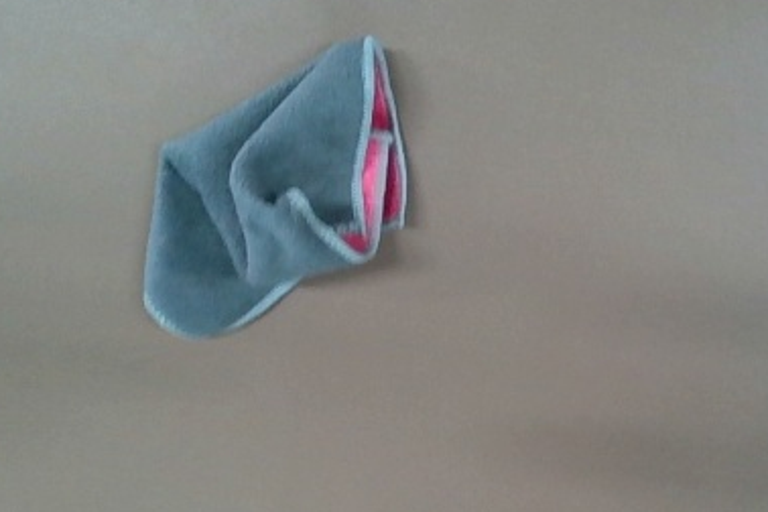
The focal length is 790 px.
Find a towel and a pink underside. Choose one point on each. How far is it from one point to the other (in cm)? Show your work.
Towel: pixel (283, 192), depth ≈ 42.0 cm
Pink underside: pixel (382, 202), depth ≈ 45.1 cm
Difference in the image plane ≈ 5.0 cm
Depth difference = 45.1 − 42.0 = 3.1 cm
Distance = √(difference in the image plane² + depth difference²) = √(5.0² + 3.1²) = 5.9 cm
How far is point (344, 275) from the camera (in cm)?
48.0
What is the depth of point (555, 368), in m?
0.496
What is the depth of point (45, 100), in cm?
44.8
